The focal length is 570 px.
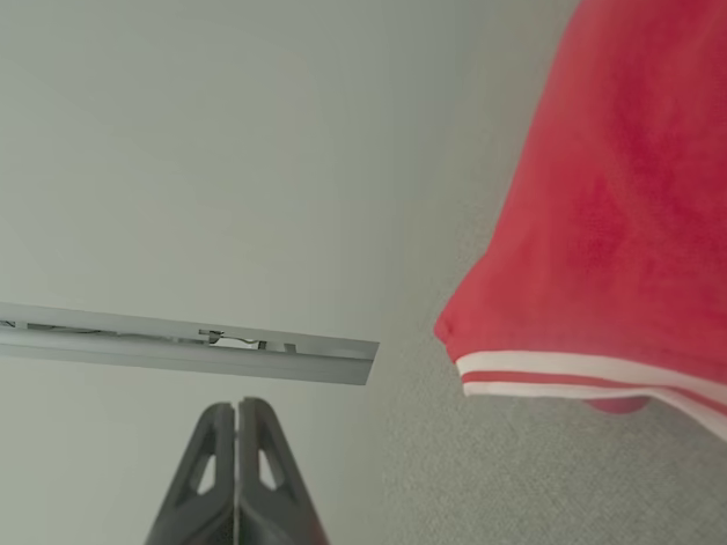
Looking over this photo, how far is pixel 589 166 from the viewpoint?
0.170 m

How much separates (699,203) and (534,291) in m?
0.049

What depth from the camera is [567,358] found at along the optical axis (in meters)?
0.168

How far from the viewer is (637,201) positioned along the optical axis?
0.518 feet

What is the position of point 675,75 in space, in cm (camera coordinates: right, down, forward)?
(6.9, -4.4, 15.1)

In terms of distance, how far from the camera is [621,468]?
0.697 ft

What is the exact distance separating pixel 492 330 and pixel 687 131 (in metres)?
0.072

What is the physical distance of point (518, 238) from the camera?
0.194 meters

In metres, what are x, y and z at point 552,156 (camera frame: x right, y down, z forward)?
(0.053, -0.033, 0.182)

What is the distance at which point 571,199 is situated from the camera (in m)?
0.176

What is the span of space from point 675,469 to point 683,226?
8.7 cm

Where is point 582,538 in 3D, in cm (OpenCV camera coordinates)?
(7.9, 9.8, 22.2)

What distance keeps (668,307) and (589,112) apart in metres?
0.055

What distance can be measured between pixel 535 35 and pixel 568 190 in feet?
0.596

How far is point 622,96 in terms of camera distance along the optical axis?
0.529 ft

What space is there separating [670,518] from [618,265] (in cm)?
8.8

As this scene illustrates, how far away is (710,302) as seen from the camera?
5.61 inches

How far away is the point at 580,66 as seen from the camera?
17.5cm
